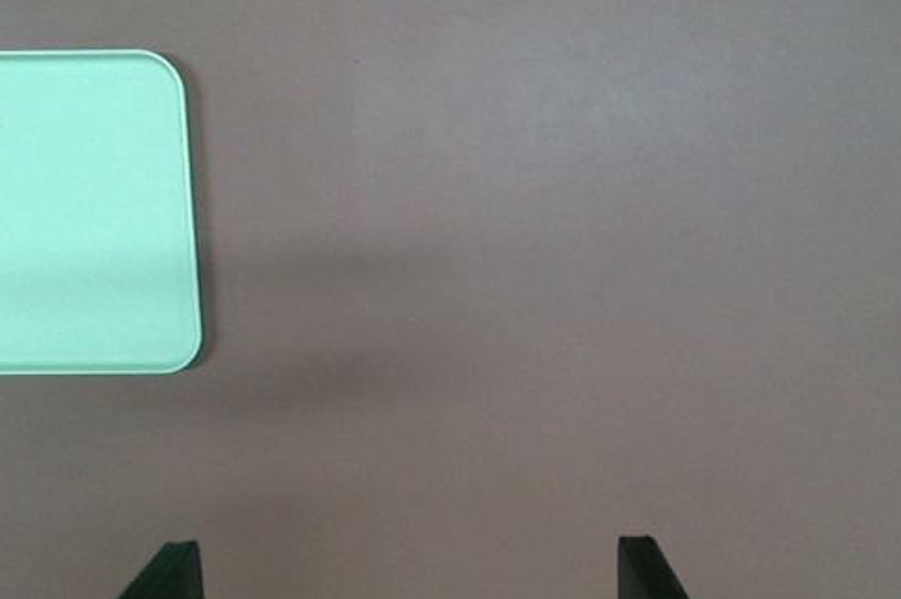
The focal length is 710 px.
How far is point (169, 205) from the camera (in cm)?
58.4
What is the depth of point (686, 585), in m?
0.647
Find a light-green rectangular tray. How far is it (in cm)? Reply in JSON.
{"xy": [33, 251], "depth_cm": 58.9}
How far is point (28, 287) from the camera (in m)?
0.595
